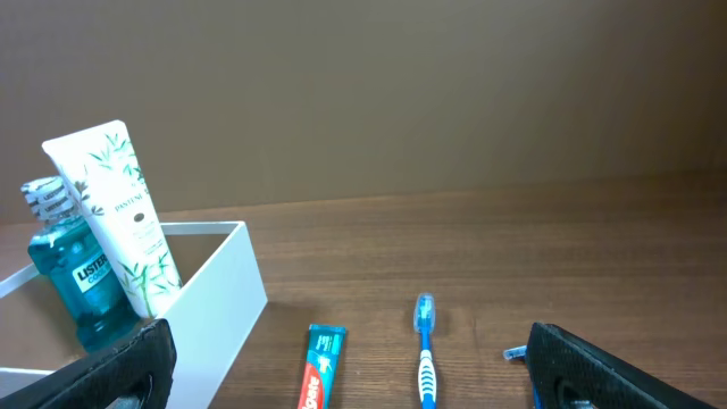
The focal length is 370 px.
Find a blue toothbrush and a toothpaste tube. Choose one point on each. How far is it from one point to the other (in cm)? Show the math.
Blue toothbrush: pixel (425, 316), depth ≈ 33.2 cm
Toothpaste tube: pixel (326, 335), depth ≈ 33.6 cm
Difference in the image plane ≈ 9.1 cm
Depth difference = 33.6 - 33.2 = 0.4 cm
Total distance = √(difference in the image plane² + depth difference²) = √(9.1² + 0.4²) = 9.1 cm
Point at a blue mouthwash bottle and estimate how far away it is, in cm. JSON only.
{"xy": [64, 249], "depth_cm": 31.5}
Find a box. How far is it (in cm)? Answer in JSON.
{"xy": [216, 310], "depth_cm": 30.9}
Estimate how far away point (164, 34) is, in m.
0.534
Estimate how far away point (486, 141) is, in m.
0.574
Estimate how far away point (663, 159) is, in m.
0.566
